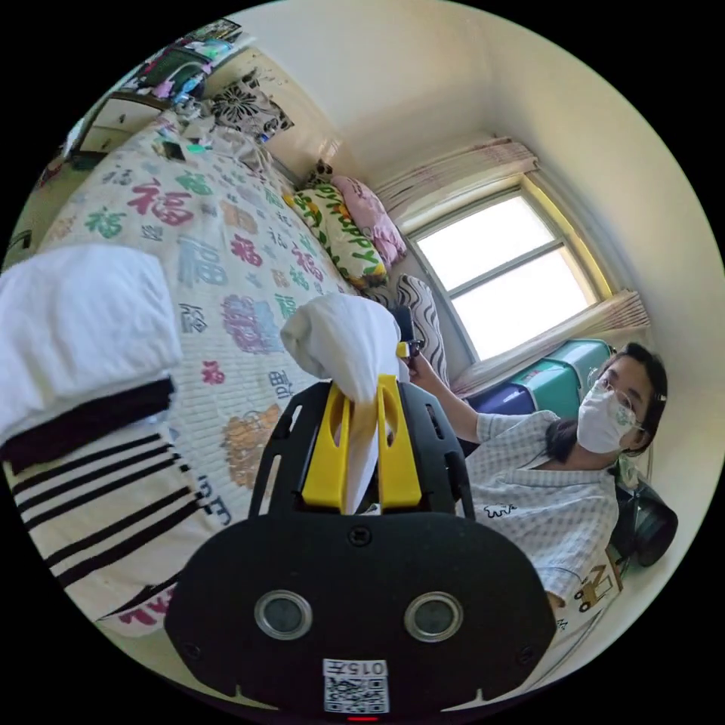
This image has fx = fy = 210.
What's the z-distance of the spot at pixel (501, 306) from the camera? Around 1.661 m.
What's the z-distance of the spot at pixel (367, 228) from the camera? Around 1.289 m.
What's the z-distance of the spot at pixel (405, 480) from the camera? Around 0.066 m.
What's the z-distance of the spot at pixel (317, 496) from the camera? Around 0.061 m.
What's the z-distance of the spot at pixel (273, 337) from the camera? Around 0.514 m.
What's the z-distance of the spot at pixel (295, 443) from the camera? Around 0.078 m.
